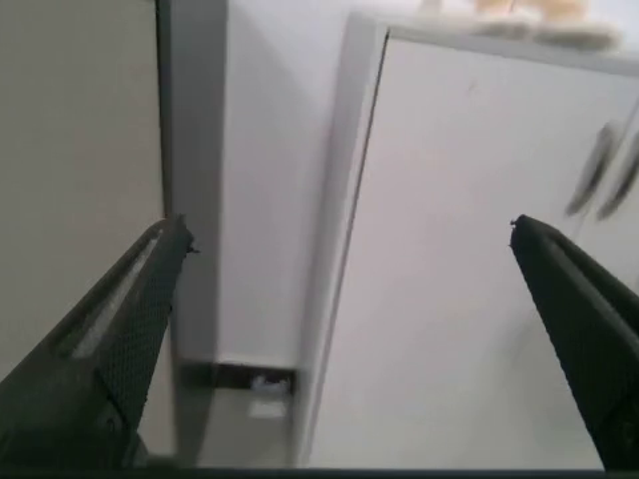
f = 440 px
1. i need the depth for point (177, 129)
About 0.331 meters from the camera.
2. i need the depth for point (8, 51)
About 0.295 meters from the camera.
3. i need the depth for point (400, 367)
About 0.444 meters from the camera.
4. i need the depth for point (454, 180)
About 0.336 meters from the camera.
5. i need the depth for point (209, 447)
About 0.652 meters from the camera.
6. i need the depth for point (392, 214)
About 0.353 meters from the camera.
